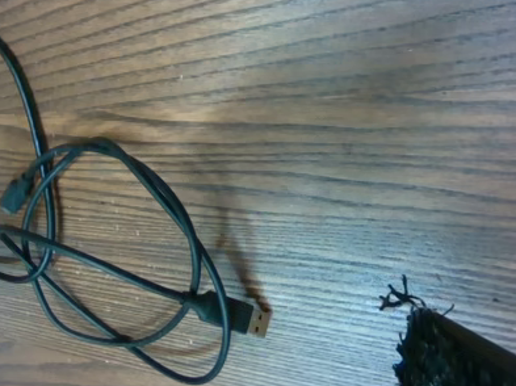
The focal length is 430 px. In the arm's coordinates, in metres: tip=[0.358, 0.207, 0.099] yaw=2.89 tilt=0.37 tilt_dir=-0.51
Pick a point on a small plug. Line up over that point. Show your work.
Small plug: at (21, 185)
Spot straight below the gripper: (285, 177)
Gap right in the picture ≈ -0.149 m
Gap up in the picture ≈ -0.024 m
Picture right, in the arm's axes = (cos(yaw), sin(yaw)) = (cos(2.89), sin(2.89)) = (-0.969, 0.249)
Picture up, in the arm's axes = (-sin(yaw), cos(yaw)) = (-0.249, -0.969)
Move = gap right × picture right + gap up × picture up = -0.149 × (-0.969, 0.249) + (-0.024) × (-0.249, -0.969) = (0.150, -0.014) m
New position = tip + move = (0.358, 0.207) + (0.150, -0.014) = (0.508, 0.193) m
Distance to move = √(0.150² + (-0.014)²) = 0.151 m
Lined up before the move (within 0.02 m)? 0.151 ≥ 0.02, so no
